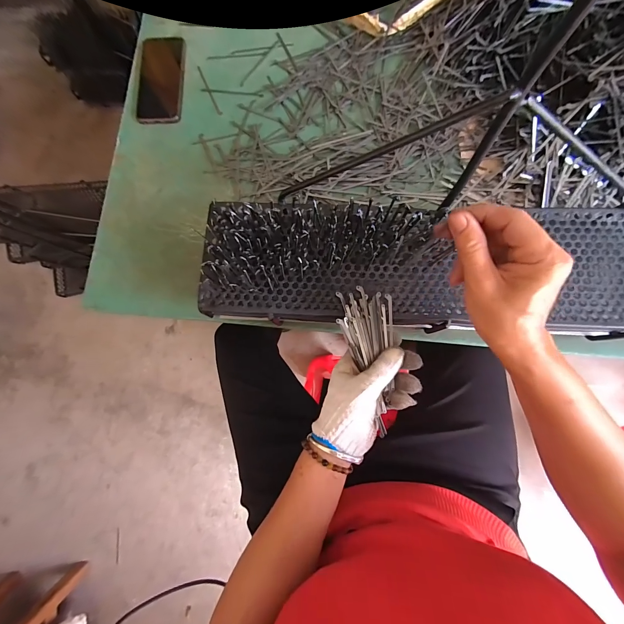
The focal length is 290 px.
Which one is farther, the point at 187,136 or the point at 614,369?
the point at 614,369

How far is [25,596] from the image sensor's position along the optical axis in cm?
102.3

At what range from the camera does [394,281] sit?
35.3 centimetres

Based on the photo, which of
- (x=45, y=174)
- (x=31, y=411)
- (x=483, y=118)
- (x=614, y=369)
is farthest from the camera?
(x=45, y=174)

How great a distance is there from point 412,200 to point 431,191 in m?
0.036

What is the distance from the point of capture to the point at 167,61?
1.691 ft

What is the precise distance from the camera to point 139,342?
106.4cm

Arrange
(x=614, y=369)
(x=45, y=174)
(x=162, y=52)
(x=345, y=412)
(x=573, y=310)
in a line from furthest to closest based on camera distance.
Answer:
(x=45, y=174) > (x=614, y=369) > (x=162, y=52) > (x=573, y=310) > (x=345, y=412)

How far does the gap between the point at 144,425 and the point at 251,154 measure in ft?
3.248

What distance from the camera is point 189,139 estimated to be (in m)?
0.494

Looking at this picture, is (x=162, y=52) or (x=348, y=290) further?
(x=162, y=52)

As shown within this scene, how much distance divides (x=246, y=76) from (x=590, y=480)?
0.713m

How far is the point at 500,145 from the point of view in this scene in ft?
1.455

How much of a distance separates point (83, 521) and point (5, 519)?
28.0 cm

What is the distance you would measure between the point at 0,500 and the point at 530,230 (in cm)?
174.2

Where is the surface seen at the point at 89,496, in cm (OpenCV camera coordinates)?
(-81.8, 67.6, 105.7)

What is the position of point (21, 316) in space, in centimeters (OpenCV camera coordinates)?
(-112.2, 1.9, 111.1)

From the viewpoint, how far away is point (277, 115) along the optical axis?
490 millimetres

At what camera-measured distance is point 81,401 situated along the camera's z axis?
1057mm

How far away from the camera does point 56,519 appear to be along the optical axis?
1040 mm

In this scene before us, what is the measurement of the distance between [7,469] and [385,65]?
5.723ft

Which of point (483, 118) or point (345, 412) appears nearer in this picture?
point (345, 412)

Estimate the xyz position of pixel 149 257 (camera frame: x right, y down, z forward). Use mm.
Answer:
(-260, -87, 460)
